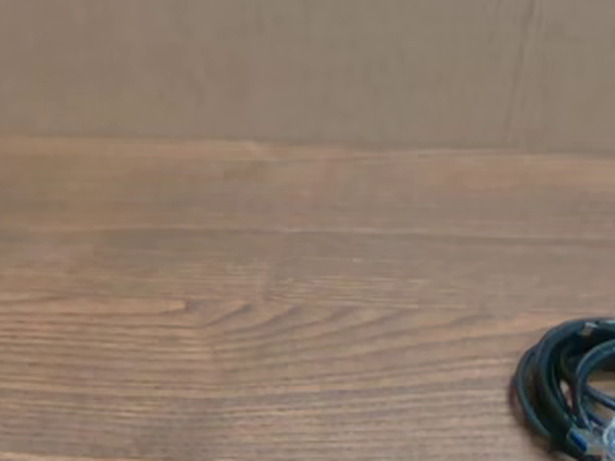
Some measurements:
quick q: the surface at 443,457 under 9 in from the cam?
No
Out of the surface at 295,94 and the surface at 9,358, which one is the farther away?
surface at 295,94
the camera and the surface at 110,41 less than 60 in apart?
Yes
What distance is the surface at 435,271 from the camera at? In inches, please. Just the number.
17
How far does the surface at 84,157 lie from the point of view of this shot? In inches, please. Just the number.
23
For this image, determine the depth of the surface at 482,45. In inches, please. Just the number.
23
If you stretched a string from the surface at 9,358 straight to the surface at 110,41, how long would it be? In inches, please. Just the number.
13
